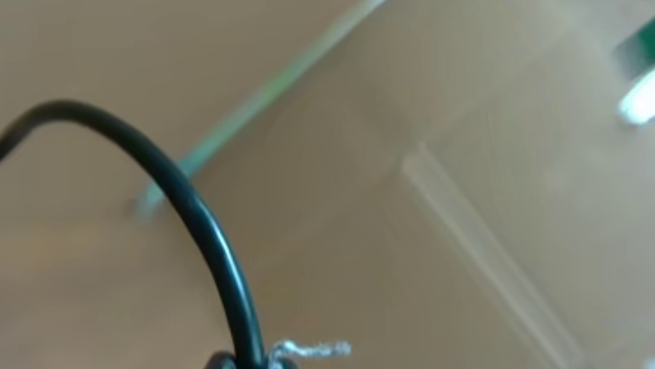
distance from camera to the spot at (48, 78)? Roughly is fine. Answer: 57cm
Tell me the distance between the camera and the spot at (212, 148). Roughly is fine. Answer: 103cm
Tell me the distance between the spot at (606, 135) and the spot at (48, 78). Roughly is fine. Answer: 72cm
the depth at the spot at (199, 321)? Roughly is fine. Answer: 98cm
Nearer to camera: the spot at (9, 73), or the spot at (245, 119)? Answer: the spot at (9, 73)
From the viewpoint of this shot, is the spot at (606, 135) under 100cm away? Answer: yep
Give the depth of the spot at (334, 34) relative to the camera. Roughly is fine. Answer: 94cm
